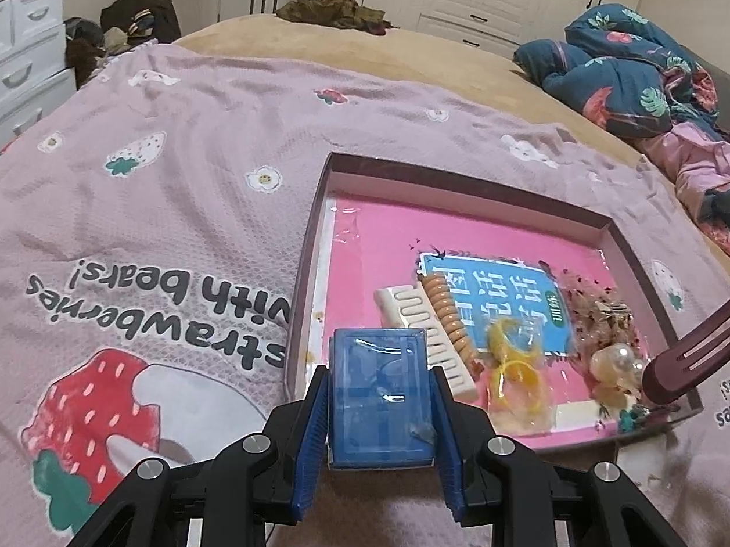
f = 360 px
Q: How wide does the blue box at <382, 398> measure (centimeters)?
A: 3 cm
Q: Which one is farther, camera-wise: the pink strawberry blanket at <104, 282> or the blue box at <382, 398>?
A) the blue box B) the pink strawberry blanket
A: B) the pink strawberry blanket
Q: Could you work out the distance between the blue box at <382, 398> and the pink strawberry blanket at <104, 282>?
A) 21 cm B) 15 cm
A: A) 21 cm
